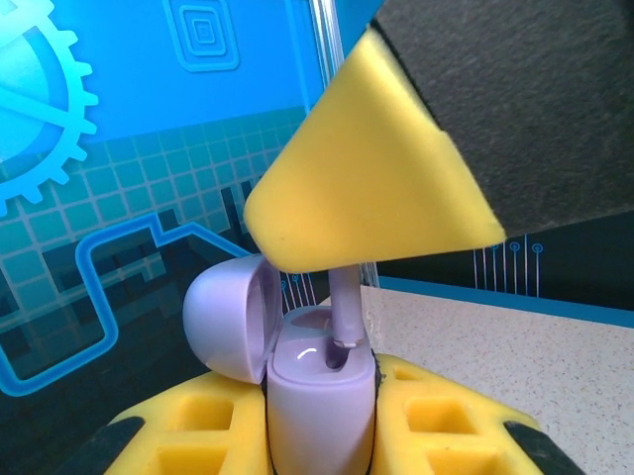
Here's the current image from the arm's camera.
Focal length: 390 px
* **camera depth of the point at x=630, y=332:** 55.3 cm
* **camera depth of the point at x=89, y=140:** 48.0 cm
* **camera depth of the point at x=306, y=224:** 6.3 cm
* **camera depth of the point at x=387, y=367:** 7.7 cm
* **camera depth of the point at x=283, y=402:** 6.4 cm
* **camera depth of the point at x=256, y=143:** 67.7 cm
